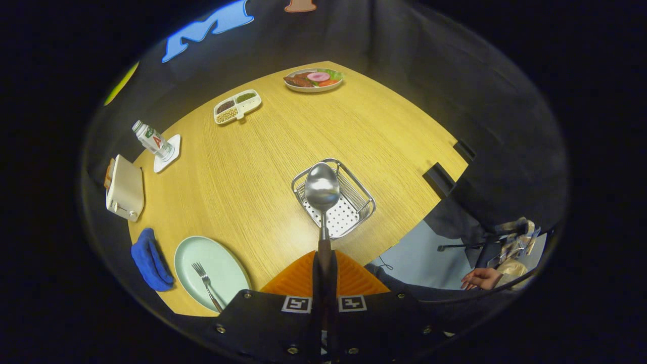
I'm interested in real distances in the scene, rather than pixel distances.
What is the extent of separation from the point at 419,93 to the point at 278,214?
2.000 ft

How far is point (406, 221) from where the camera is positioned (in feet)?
0.91

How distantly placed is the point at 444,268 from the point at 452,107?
53.43 inches

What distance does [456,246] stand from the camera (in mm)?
967

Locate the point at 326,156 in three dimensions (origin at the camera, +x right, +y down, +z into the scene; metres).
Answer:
(-0.003, -0.069, 0.341)

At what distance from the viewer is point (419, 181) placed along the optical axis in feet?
1.04

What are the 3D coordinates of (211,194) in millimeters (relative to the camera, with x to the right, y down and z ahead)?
(-254, 23, 287)

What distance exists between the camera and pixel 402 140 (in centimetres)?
37.3

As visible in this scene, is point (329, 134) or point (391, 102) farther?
point (391, 102)

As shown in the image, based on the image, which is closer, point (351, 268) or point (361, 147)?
point (351, 268)

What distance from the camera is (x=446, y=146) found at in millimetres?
372

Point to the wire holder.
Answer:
(354, 202)

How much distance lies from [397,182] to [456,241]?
1.35 m

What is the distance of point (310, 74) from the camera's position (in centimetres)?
47.4

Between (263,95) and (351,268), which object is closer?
(351,268)

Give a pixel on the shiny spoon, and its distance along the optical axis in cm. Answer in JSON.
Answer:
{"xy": [322, 194], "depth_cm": 16.5}

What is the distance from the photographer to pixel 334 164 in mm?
330

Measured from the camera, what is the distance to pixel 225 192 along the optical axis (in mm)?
292

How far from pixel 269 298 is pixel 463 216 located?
170.1 cm
